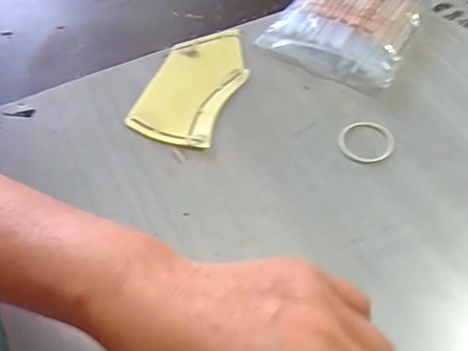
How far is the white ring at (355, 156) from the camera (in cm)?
39.8
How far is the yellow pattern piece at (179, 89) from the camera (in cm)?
43.1
